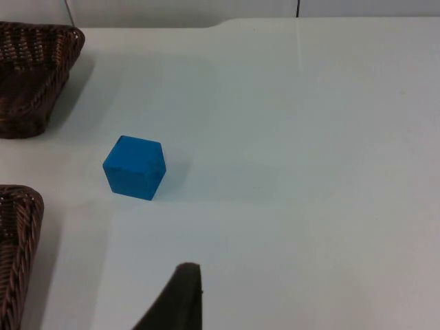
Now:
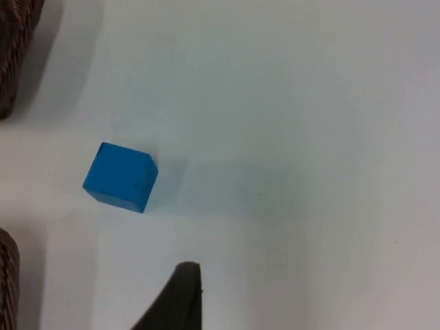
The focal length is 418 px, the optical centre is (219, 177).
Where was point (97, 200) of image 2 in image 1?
[113, 190]
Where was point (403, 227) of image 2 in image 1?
[385, 205]
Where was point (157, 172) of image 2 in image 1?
[165, 169]
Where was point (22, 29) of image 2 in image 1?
[63, 62]
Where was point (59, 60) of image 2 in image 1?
[88, 98]
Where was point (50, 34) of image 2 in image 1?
[82, 82]
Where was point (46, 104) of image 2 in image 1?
[74, 126]
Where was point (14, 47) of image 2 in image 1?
[56, 73]
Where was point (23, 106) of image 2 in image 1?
[54, 128]
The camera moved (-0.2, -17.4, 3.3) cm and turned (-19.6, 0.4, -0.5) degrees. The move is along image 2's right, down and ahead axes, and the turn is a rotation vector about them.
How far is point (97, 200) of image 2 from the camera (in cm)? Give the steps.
Match in image 1: (113, 190)
Lens distortion: small
Without the rotation = (113, 190) rotated by (19.6, -0.4, 0.5) degrees = (105, 42)
Disparity in y = 42 - 200 = -158 px
Pixels from centre = 42 - 177 = -135 px
Depth = (focal length · move down - pixels from centre · move ahead) / disparity = (418 · (-17.4) - (-135) · 3.3) / (-158) = (-7273.2 - (-445.5)) / (-158) = -6827.7 / (-158) = 43.2 cm
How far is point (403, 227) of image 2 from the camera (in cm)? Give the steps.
Match in image 1: (385, 205)
Lens distortion: small
Without the rotation = (385, 205) rotated by (19.6, -0.4, 0.5) degrees = (388, 61)
Disparity in y = 61 - 227 = -166 px
Pixels from centre = 61 - 177 = -116 px
Depth = (focal length · move down - pixels from centre · move ahead) / disparity = (418 · (-17.4) - (-116) · 3.3) / (-166) = (-7273.2 - (-382.8)) / (-166) = -6890.4 / (-166) = 41.5 cm
